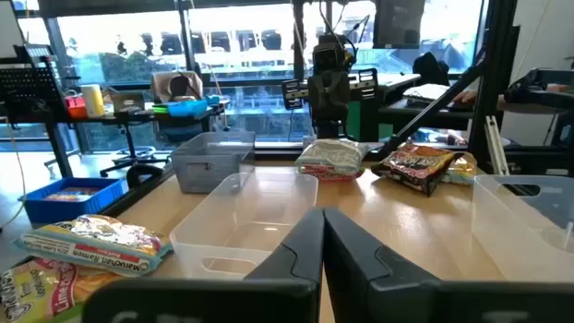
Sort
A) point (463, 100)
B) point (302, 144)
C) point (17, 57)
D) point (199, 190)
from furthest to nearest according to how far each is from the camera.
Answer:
point (17, 57) → point (463, 100) → point (302, 144) → point (199, 190)

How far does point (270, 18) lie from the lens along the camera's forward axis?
3.243 meters

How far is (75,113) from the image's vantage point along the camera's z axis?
2117 millimetres

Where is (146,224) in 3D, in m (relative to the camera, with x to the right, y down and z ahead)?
(-0.232, 0.105, 0.494)

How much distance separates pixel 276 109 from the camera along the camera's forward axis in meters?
3.559

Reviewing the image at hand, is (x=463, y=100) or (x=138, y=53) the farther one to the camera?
(x=138, y=53)

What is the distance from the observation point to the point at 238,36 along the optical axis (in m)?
3.327

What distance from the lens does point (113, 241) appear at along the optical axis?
0.338 meters

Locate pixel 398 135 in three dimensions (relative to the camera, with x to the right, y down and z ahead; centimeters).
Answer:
(27.1, -6.4, 72.4)

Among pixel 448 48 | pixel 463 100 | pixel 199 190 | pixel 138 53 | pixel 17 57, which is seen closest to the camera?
pixel 199 190

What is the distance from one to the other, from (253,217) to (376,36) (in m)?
0.747

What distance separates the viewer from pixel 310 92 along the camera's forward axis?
1.855 feet

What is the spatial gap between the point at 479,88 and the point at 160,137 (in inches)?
123.31

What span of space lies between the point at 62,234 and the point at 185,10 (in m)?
3.524

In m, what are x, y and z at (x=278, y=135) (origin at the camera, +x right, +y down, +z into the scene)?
(-0.105, -0.317, 3.633)

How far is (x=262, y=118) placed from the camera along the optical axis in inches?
141.23

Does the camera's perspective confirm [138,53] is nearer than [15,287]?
No

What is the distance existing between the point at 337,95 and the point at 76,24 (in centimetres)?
397.6

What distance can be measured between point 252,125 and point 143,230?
328.6cm

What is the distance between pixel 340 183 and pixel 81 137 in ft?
14.420

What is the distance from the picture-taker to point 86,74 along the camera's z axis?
139.30 inches

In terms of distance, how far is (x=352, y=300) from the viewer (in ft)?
0.221
